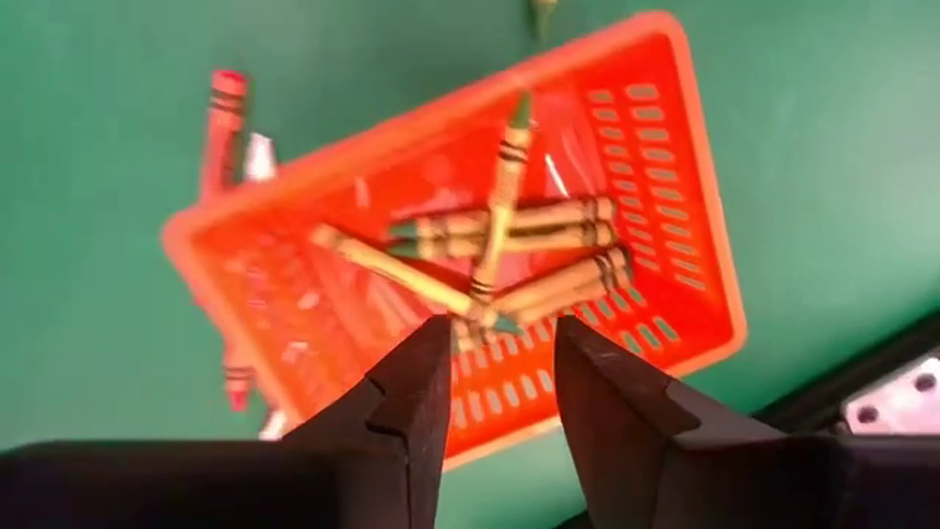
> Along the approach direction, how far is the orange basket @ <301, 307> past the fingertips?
Roughly 0.064 m.
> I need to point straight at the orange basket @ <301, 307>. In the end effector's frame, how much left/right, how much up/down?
Move the gripper 0.072 m to the left and 0.022 m down.
